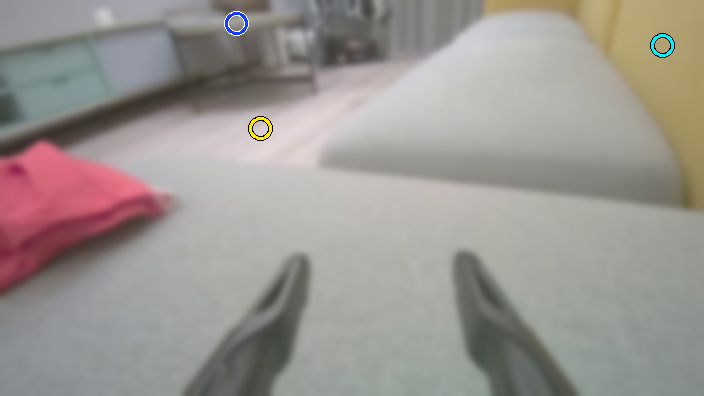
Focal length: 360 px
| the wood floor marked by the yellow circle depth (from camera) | 1.88 m. |
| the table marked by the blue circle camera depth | 2.05 m. |
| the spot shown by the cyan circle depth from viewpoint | 0.67 m. |
